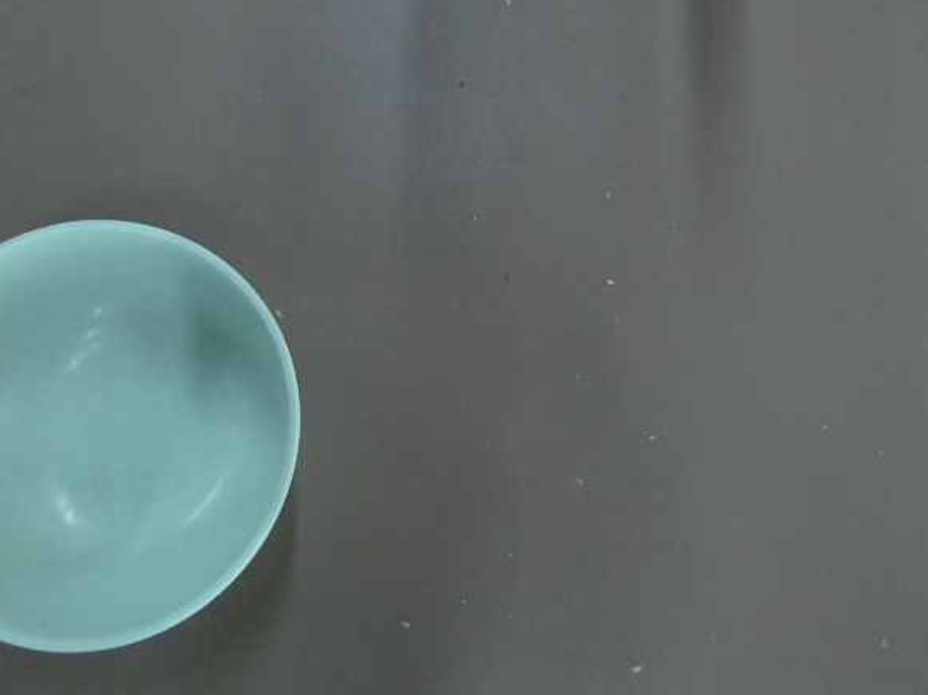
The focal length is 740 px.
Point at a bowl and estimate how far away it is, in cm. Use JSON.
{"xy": [106, 418], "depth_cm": 28.0}
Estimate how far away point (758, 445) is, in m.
0.29
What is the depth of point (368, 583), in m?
0.28
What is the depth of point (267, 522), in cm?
23.0
